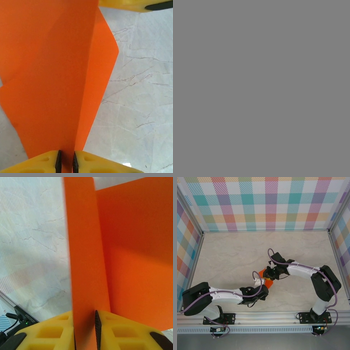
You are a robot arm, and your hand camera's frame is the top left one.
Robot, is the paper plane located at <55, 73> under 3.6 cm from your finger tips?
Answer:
No.
